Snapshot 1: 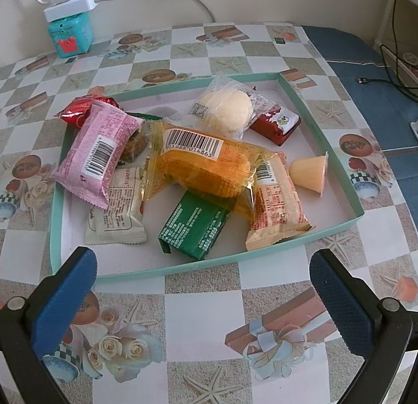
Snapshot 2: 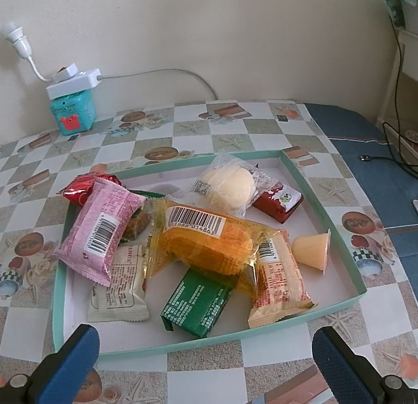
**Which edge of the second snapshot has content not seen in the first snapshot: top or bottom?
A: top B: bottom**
A

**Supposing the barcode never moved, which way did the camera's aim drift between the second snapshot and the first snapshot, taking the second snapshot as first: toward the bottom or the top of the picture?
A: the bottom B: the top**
A

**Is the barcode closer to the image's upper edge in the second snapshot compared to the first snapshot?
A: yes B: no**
B

